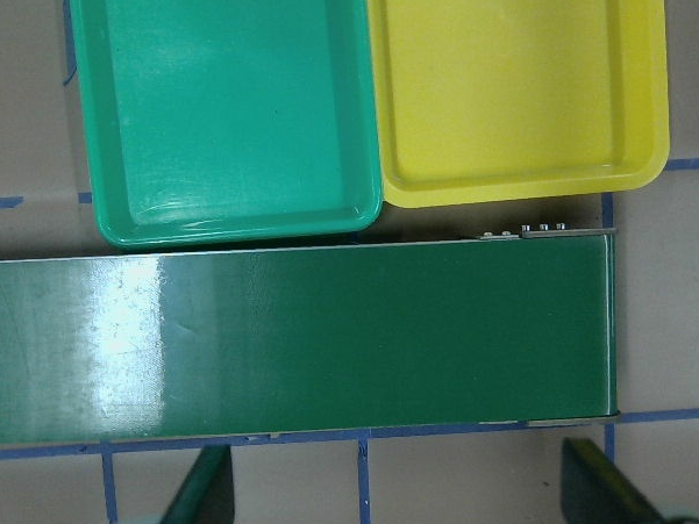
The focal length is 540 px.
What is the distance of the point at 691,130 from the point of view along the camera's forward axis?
493 millimetres

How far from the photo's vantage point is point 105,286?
0.443m

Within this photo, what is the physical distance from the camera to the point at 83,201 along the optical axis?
1.639ft

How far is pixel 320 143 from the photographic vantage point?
1.605ft

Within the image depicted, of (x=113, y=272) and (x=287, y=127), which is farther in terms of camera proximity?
(x=287, y=127)

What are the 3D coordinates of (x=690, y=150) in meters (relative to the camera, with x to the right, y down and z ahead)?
(0.319, -0.105, 0.495)

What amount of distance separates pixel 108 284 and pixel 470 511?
0.396 metres

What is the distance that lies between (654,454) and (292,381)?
36.4 centimetres

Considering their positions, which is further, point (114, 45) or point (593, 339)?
point (114, 45)

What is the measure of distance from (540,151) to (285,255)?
25.4 centimetres

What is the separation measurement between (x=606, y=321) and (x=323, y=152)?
28.3 centimetres

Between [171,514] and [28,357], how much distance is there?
16.00 inches

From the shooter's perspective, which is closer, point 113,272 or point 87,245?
point 113,272

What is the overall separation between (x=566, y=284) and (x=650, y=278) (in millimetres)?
126

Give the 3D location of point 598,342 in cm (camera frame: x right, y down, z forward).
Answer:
(20.7, 6.7, 44.4)

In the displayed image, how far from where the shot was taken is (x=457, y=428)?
514 millimetres

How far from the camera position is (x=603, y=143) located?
49.1 centimetres

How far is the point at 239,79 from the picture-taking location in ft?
1.592

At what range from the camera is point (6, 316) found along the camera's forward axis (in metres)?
0.445

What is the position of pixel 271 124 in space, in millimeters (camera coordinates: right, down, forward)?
(-71, -125, 489)

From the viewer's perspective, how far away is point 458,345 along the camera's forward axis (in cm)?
44.4
